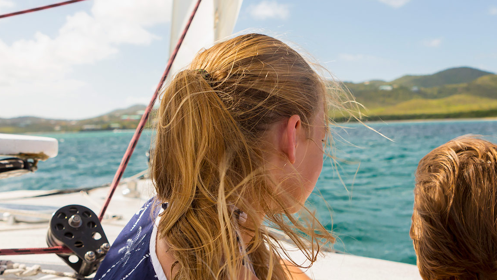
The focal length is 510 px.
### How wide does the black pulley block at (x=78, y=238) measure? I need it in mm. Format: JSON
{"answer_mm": 96}

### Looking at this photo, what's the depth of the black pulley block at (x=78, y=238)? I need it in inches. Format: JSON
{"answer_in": 34}

